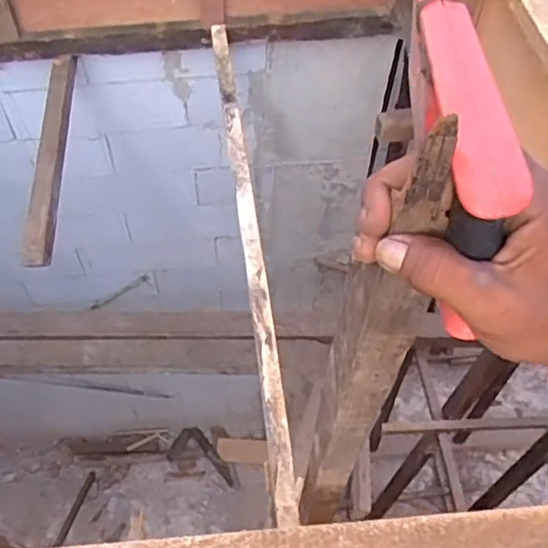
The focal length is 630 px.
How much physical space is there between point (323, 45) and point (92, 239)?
118.0cm

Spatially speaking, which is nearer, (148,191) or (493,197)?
(493,197)

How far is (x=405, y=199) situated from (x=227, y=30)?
1585 millimetres

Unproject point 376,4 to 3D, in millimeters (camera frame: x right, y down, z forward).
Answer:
(270, -718, 1692)

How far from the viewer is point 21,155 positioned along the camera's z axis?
2.079m

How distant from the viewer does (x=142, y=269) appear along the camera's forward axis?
2.601m

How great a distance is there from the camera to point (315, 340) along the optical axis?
2.206 metres

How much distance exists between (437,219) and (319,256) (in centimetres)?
233.6

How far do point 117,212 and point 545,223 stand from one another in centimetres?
219.3

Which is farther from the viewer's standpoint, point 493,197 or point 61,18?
point 61,18

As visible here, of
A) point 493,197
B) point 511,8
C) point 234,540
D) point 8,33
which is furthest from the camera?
point 8,33

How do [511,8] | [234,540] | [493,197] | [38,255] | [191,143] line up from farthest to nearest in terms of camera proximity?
[191,143] → [38,255] → [511,8] → [234,540] → [493,197]

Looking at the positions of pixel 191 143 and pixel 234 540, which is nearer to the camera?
pixel 234 540

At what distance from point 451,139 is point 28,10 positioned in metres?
1.701

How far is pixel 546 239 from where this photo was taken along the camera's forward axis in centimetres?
28.4

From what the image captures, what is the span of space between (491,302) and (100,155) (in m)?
2.002

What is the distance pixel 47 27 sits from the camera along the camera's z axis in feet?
5.535

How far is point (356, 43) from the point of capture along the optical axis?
1.801m

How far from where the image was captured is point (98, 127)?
2008 mm

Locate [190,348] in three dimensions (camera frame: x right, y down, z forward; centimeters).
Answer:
(-29.3, 26.0, 218.1)

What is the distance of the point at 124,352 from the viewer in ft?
7.001

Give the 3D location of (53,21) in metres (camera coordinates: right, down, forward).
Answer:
(-0.607, -0.697, 1.681)

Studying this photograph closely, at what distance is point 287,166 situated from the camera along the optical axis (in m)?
2.226
